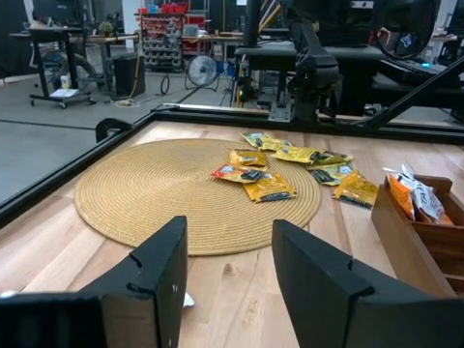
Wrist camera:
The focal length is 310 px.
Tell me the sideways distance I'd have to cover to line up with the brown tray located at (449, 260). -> Right: 9.2 in
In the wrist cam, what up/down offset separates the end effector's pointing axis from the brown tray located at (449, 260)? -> Down: 5.1 in
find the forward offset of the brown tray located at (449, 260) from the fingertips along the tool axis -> Approx. 6.6 in
